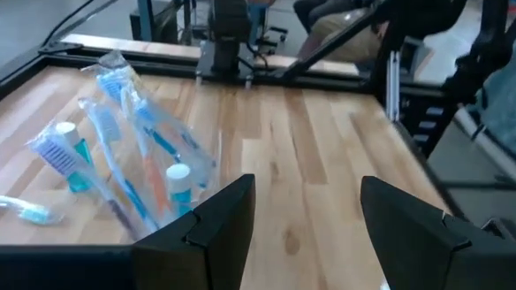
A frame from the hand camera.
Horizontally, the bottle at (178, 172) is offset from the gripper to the left.
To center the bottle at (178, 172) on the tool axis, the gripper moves 5 inches to the left and 3 inches down.
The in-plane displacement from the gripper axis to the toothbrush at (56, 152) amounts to 7 inches to the left and 1 inch down.
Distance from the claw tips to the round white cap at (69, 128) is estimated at 13 inches.
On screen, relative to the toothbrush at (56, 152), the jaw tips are lower.
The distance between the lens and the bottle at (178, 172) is 11 inches.
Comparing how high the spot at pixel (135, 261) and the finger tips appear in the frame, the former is lower.
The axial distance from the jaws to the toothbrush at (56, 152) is 4 inches.
